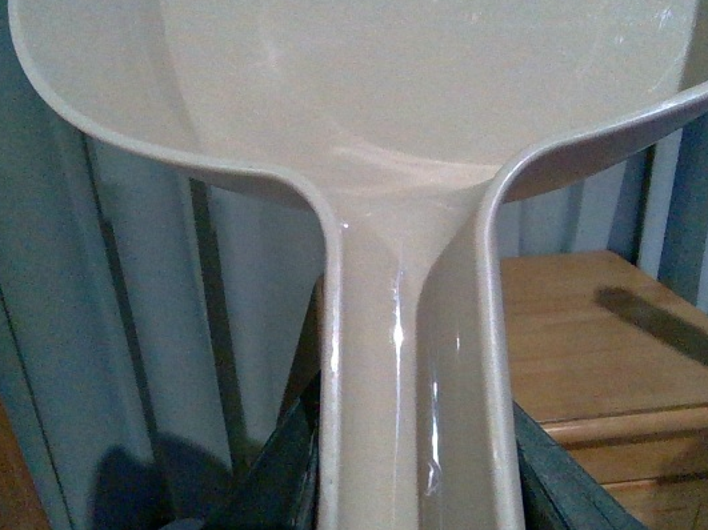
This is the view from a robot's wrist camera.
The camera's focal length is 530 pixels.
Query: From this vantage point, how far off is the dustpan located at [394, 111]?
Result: 173 mm or so.
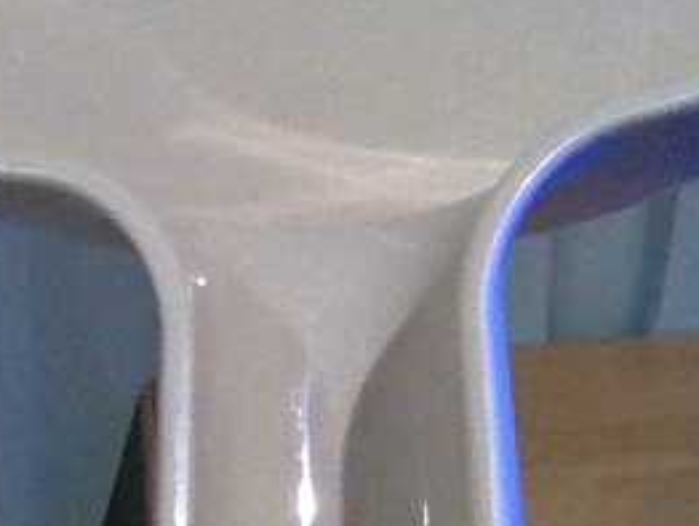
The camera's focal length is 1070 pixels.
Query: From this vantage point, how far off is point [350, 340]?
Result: 103 mm or so.
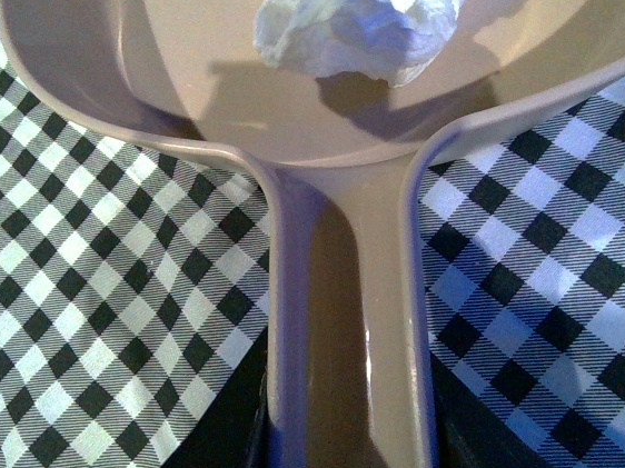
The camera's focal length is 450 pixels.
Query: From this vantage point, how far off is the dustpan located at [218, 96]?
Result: 166 mm or so.
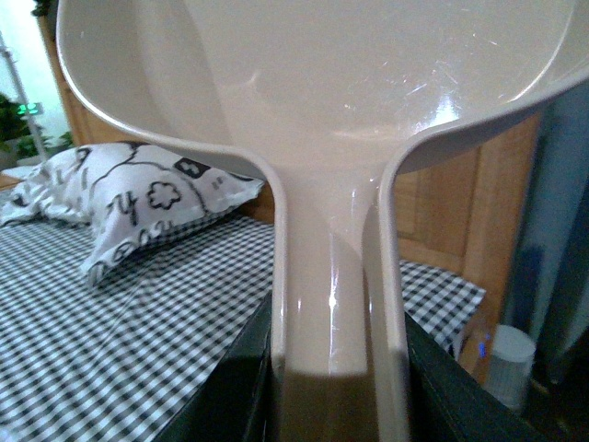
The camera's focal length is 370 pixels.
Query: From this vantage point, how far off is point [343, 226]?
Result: 101 mm or so.
